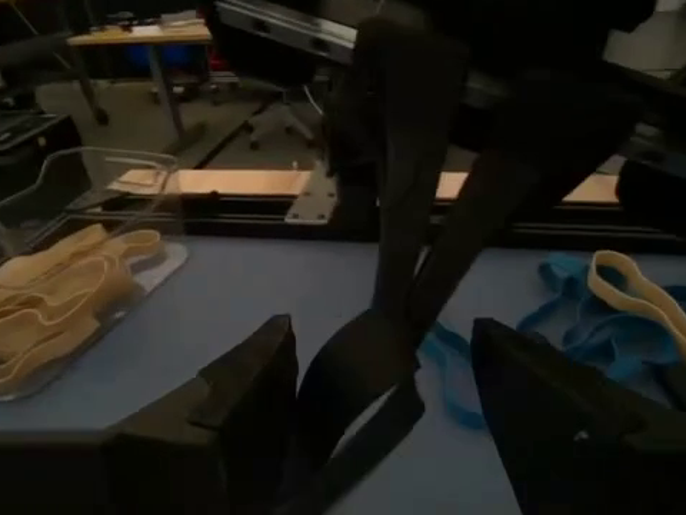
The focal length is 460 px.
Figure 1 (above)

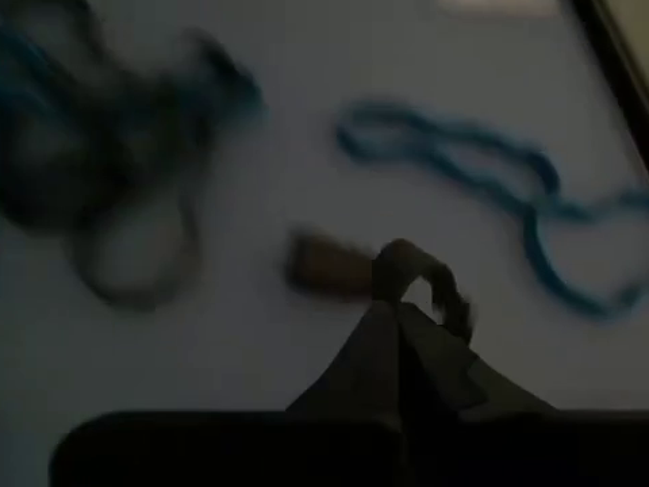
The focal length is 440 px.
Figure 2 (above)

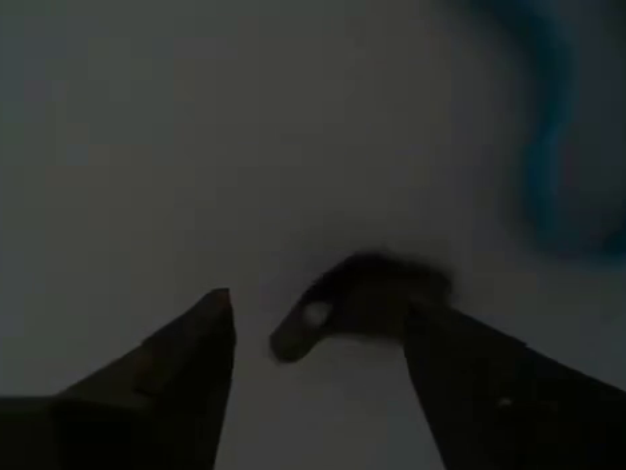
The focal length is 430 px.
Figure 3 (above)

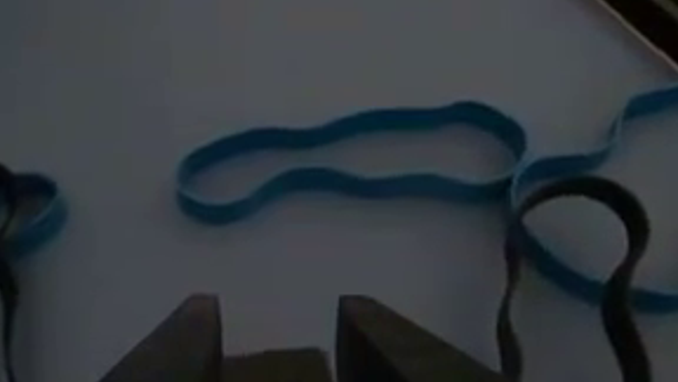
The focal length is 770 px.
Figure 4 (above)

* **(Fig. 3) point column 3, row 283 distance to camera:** 15.2 centimeters
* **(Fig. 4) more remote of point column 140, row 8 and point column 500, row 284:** point column 140, row 8
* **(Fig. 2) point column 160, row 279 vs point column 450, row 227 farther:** point column 450, row 227
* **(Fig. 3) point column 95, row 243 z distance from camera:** 14.7 centimeters
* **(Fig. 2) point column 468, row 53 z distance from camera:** 33.5 centimeters
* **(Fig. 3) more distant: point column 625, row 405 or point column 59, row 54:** point column 59, row 54
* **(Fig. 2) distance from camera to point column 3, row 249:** 21.1 centimeters
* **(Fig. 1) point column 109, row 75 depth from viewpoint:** 361.7 centimeters
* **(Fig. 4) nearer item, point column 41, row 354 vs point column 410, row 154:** point column 41, row 354
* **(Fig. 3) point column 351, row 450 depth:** 14.7 centimeters
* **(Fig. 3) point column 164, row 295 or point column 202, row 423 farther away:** point column 164, row 295
